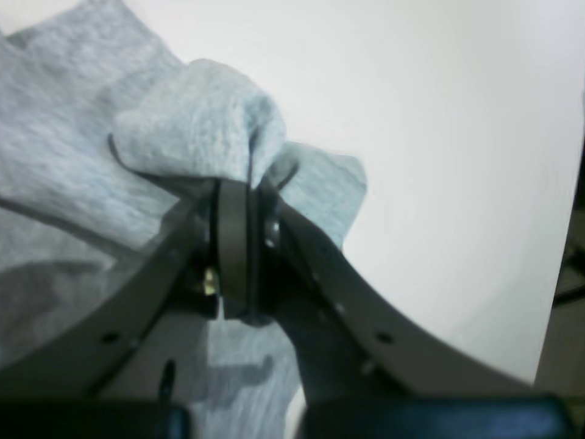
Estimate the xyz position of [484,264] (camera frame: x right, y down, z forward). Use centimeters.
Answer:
(15.9, 3.8, 29.0)

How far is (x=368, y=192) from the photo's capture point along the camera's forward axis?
0.227 meters

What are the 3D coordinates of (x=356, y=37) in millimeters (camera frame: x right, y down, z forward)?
(40, -117, 218)

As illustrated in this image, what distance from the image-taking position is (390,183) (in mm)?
236

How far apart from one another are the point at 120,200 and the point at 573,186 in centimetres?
42.5

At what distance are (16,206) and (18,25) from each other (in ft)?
0.246

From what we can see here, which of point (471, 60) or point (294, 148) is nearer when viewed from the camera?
point (294, 148)

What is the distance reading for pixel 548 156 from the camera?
0.335 metres

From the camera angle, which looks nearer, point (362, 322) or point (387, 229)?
point (362, 322)

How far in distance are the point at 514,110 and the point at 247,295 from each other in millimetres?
319

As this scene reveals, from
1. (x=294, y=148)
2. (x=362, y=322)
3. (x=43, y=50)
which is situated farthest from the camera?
(x=294, y=148)

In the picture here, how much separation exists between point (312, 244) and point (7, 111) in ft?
0.408

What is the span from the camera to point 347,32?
0.704 feet

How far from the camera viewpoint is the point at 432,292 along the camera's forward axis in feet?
0.851

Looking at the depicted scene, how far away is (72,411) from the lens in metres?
0.035

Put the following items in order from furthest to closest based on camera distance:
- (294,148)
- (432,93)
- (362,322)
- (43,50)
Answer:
(432,93), (294,148), (43,50), (362,322)

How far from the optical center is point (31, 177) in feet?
0.386

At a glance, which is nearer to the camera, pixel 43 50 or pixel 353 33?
pixel 43 50

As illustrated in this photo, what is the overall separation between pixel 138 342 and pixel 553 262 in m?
0.406

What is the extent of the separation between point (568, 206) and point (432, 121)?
0.691ft

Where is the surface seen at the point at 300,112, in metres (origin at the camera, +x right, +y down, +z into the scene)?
(0.004, -0.063, 0.199)

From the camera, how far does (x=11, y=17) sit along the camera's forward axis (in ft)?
0.418

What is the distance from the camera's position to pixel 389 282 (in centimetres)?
23.7
